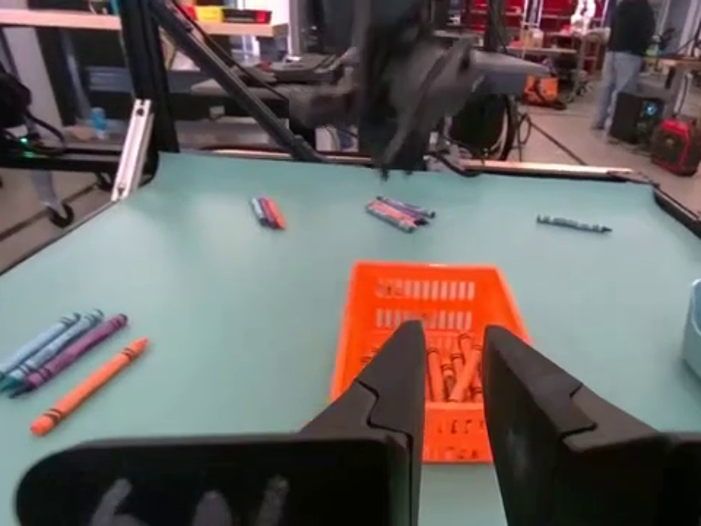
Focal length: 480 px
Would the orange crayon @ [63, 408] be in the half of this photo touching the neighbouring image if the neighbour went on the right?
no
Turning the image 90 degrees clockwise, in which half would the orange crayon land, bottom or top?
top
